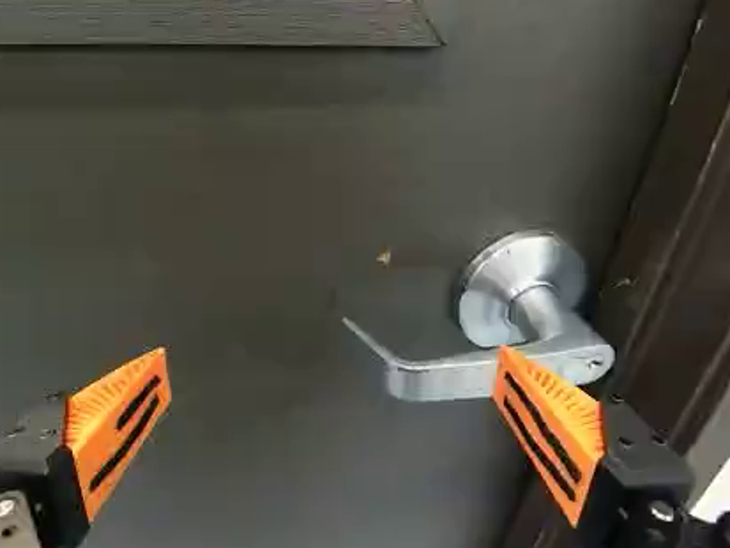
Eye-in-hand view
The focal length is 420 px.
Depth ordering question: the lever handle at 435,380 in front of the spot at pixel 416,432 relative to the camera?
yes
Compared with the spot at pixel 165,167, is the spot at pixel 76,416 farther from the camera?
no
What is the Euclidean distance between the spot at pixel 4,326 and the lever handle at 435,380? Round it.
The distance separating the spot at pixel 4,326 and the lever handle at 435,380 is roughly 23cm.
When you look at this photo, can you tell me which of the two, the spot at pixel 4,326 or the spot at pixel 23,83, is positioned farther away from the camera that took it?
Of the two, the spot at pixel 4,326 and the spot at pixel 23,83, the farther is the spot at pixel 4,326.
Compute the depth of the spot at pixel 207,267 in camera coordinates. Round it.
The distance from the camera to the spot at pixel 207,267 is 22cm.
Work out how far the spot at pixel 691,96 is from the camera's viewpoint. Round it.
From the lens, the spot at pixel 691,96 is about 23cm away.
